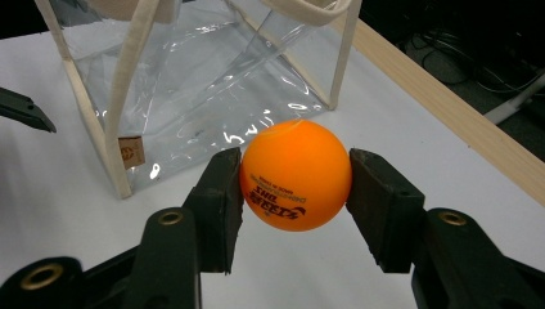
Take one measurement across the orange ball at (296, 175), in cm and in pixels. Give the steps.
Actual size ≈ 3.3 cm
Endpoints: (241, 175), (351, 175)
Size in the image = 351 - 241 = 110 px
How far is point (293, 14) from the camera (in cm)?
13.4
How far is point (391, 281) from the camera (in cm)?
23.4
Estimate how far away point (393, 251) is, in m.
0.072
